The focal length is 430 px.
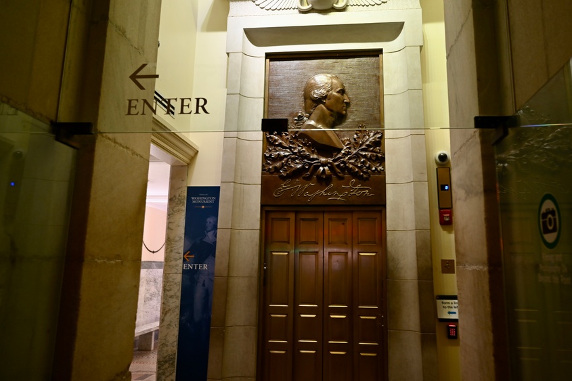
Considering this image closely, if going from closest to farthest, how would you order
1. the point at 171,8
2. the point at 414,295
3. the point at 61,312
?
the point at 61,312
the point at 171,8
the point at 414,295

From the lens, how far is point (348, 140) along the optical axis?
5.54 metres

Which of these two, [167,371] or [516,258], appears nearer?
[516,258]

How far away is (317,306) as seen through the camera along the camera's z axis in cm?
538

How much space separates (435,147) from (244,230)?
2588 mm

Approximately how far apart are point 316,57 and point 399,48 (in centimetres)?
107

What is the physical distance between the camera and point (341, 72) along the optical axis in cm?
451

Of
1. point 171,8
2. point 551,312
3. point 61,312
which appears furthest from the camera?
point 171,8

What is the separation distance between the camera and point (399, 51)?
17.5 feet

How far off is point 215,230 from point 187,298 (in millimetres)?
888

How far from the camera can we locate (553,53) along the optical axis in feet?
4.76

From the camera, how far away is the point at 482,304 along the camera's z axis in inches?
73.9

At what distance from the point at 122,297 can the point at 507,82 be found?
211 cm

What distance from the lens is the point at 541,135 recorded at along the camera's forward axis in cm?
149

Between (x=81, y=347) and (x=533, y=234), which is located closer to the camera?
(x=533, y=234)

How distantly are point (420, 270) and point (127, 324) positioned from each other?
12.0 feet

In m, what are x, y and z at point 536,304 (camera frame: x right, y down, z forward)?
(0.91, 0.42, 1.54)

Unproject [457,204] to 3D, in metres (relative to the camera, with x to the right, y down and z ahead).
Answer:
(0.90, 0.07, 2.25)

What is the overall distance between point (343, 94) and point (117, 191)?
230cm

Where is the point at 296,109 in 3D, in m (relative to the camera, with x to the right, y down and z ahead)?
(0.08, -0.60, 3.18)

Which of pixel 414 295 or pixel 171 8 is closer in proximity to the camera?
pixel 171 8

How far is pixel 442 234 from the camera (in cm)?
510

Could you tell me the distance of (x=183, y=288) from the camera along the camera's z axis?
212 inches
